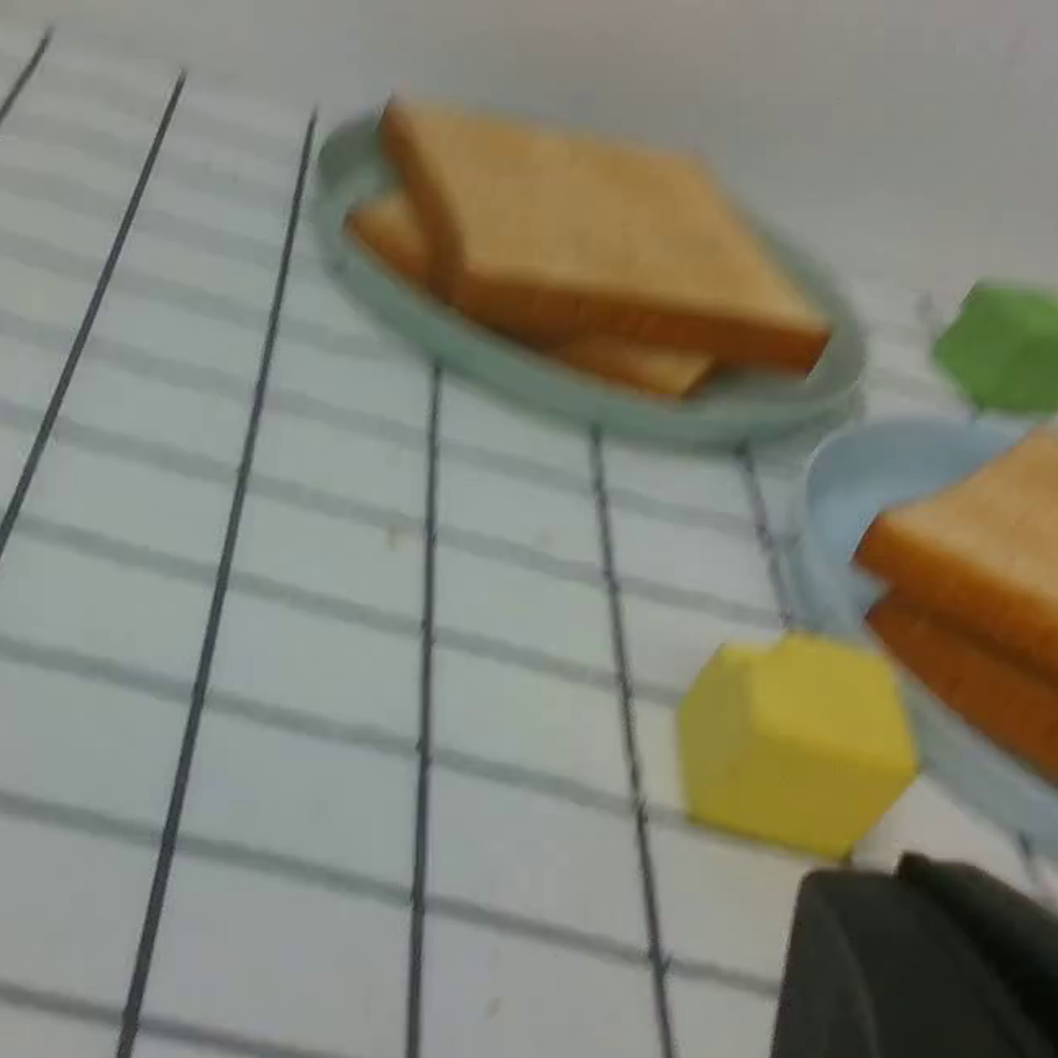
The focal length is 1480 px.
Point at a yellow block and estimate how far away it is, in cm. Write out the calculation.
Pixel: (789, 743)
Endpoints: (680, 708), (916, 775)
Apparent size = √((916 - 680)² + (775 - 708)²) = 245 px
Real size ≈ 5.2 cm
Distance = focal length × real size / apparent size = 1480 × 5.2 / 245 = 31.4 cm
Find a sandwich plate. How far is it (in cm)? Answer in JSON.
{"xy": [834, 492], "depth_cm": 42.6}
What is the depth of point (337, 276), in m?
0.45
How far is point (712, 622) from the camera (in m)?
0.37
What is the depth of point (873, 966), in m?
0.10
